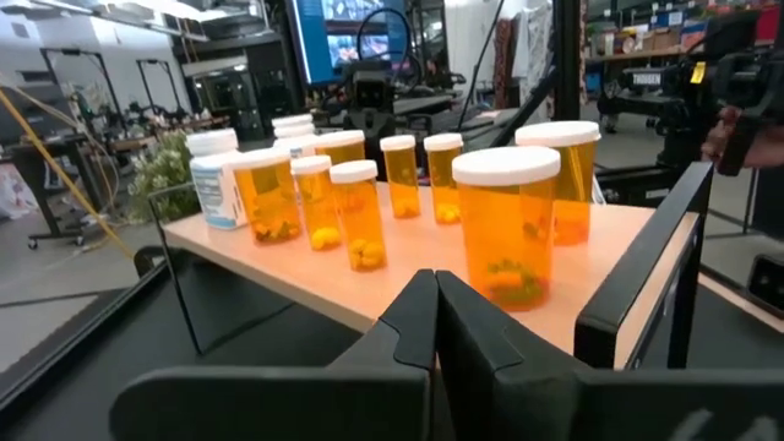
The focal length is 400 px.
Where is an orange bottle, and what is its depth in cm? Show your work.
Pixel: (505, 227)
Edge pixels: (463, 229), (551, 229)
Size in pixels = 551 - 463 = 88 px
Real size: about 3.8 cm
Distance from the camera = focal length * real size / size in pixels = 400 * 3.8 / 88 = 17.3 cm
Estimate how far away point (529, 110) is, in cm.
74.5
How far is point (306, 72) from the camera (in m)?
1.334
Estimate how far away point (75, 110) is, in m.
3.587
